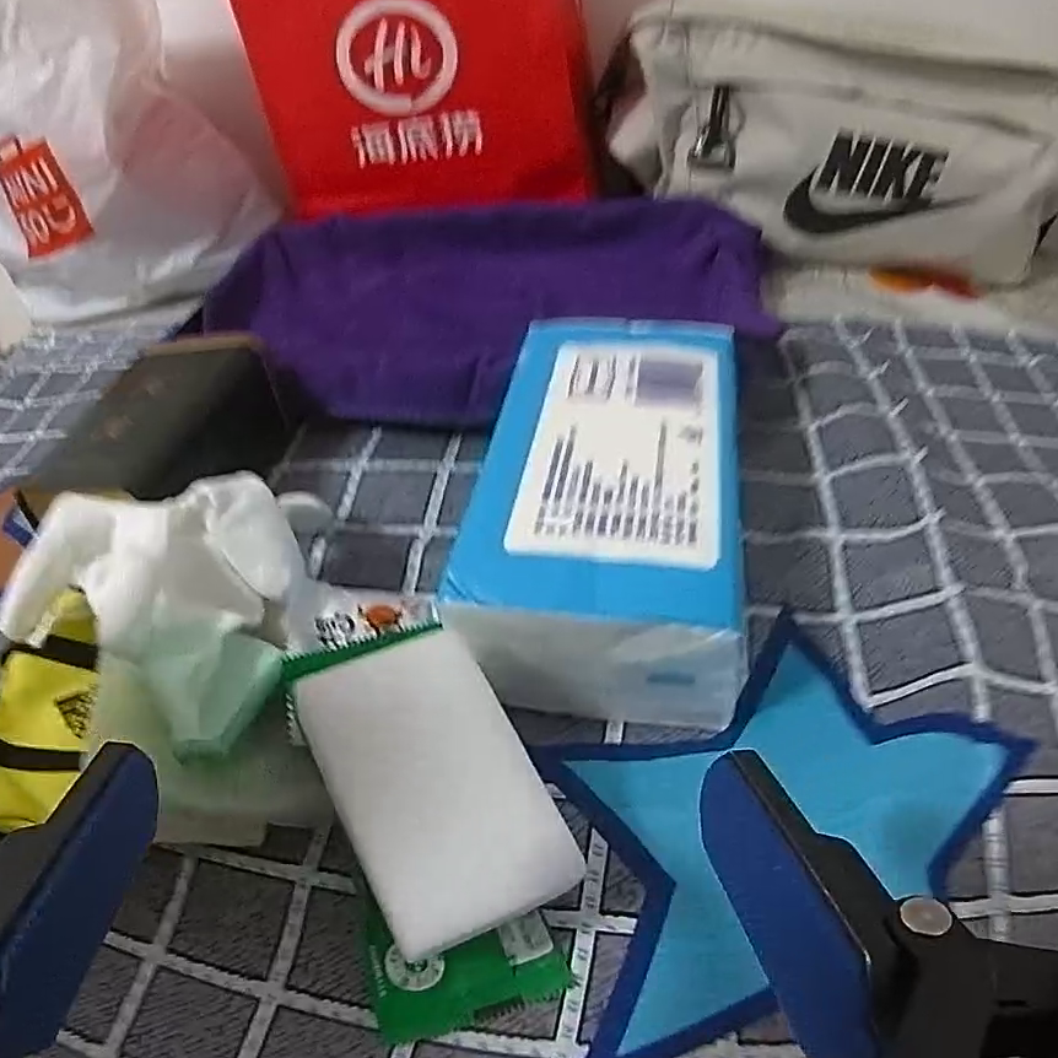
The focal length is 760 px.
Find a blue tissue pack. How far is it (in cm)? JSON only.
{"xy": [593, 586], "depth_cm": 21.0}
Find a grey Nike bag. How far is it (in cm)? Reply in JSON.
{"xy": [865, 149], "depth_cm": 37.3}
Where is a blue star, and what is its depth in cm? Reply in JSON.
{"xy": [906, 791], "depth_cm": 18.8}
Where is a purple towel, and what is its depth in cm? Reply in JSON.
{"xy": [388, 314], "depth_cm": 46.3}
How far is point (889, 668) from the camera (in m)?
0.223
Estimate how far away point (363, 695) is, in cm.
20.3
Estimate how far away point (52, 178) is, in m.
0.455
